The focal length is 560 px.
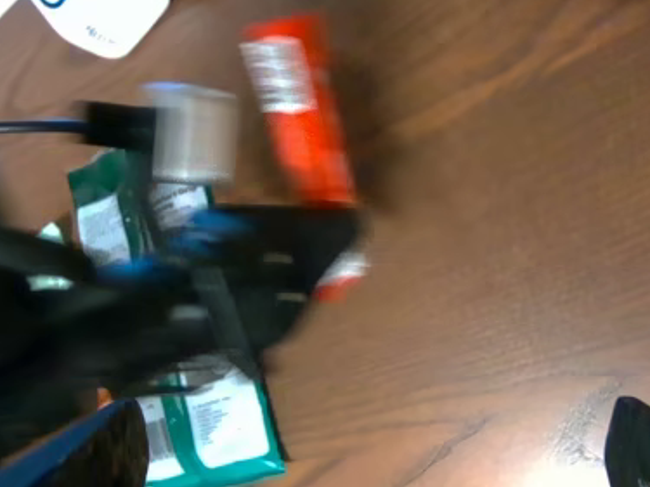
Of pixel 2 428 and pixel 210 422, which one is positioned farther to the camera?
pixel 210 422

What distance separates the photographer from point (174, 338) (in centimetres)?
24.2

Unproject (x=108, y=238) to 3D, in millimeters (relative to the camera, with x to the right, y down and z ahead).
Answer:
(-182, -5, 490)

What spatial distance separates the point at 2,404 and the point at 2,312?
1.58 inches

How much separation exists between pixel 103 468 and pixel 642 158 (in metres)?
0.308

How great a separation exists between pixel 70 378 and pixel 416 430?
0.228 m

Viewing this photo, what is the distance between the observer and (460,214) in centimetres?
35.3

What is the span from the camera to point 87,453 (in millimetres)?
79

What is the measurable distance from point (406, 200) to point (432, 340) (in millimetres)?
94

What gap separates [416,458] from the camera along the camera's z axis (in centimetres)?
37.0

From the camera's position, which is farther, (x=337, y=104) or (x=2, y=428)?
(x=337, y=104)

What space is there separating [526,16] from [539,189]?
10.5 centimetres

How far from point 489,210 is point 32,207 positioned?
47.7 cm

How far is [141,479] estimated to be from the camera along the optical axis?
0.304 ft

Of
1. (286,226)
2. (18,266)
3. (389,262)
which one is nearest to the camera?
(18,266)

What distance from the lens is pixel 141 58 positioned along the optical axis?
51.1 cm

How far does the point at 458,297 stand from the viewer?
354mm

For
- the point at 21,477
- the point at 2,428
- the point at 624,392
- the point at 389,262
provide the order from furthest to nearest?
the point at 389,262, the point at 624,392, the point at 2,428, the point at 21,477

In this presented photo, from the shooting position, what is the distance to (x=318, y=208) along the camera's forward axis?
0.965 feet

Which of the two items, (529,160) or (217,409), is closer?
(529,160)

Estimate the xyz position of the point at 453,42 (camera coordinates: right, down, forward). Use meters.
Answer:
(0.083, -0.129, 0.355)

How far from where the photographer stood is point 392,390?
1.244 feet

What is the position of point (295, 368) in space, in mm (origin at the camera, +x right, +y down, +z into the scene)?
(-21, 93, 422)
